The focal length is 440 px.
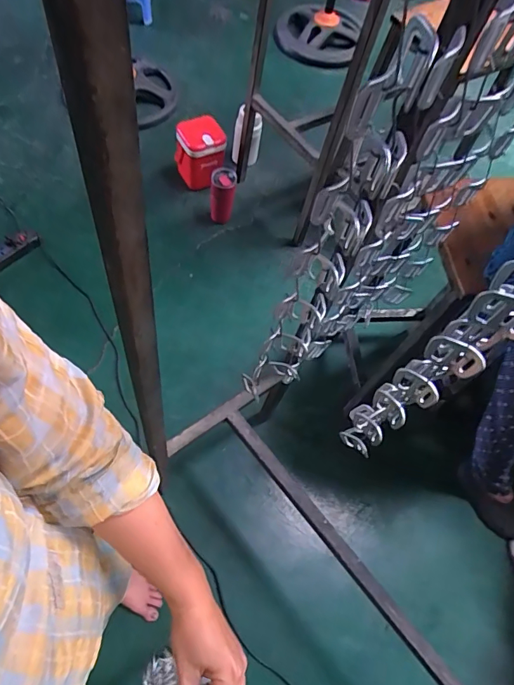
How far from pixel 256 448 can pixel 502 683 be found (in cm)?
89.4

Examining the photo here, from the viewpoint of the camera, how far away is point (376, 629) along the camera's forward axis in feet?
3.48

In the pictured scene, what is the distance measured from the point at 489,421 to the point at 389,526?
15.32 inches

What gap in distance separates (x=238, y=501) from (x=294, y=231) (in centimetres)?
97.6

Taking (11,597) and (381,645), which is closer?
(11,597)

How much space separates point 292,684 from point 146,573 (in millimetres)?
857

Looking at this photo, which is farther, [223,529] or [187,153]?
[187,153]

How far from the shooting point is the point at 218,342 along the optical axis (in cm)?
149.6

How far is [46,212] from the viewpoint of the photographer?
1.56 m

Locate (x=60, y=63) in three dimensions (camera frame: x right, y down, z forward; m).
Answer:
(-0.102, -0.142, 0.233)

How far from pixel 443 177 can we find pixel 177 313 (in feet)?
4.17

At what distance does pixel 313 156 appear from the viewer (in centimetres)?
141.2

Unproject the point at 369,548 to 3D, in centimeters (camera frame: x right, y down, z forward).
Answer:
(30.1, 56.3, 116.9)

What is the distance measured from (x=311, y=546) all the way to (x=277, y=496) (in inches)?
6.21

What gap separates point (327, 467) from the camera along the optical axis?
4.493 feet

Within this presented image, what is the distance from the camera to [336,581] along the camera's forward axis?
44.26 inches

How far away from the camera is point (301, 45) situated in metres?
2.14

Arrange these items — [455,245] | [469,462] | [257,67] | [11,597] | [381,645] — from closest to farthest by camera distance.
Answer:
[11,597], [455,245], [381,645], [469,462], [257,67]

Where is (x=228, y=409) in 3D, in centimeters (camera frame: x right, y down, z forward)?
(-6.5, 15.2, 95.6)

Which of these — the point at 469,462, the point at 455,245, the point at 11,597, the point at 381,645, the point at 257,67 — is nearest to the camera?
the point at 11,597

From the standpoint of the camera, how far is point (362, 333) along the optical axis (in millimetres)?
1493

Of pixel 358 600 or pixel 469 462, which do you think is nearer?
pixel 358 600

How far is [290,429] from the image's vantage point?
136.6 centimetres
